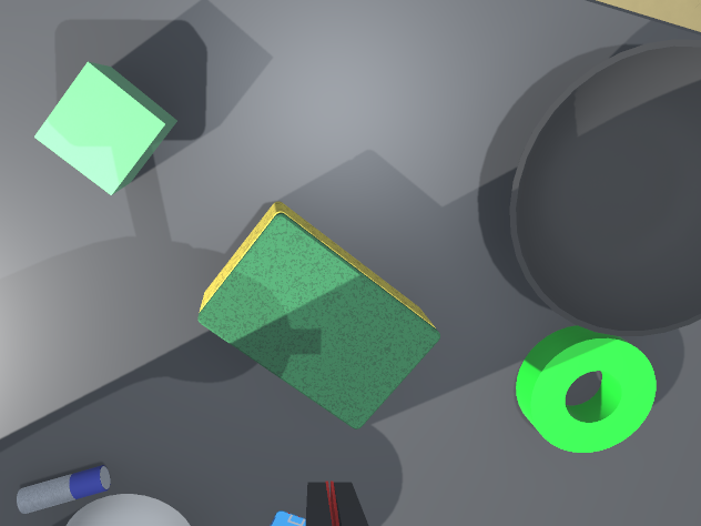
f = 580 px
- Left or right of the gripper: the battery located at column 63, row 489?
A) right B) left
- B
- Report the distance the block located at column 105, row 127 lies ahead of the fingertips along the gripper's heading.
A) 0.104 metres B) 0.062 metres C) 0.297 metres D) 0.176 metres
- A
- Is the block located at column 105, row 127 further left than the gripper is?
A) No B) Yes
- B
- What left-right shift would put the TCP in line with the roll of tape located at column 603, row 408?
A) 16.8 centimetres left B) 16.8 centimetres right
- B
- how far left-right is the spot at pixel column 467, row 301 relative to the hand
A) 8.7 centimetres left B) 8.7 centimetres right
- B
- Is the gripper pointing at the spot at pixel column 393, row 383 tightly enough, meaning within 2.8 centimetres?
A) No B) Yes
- A
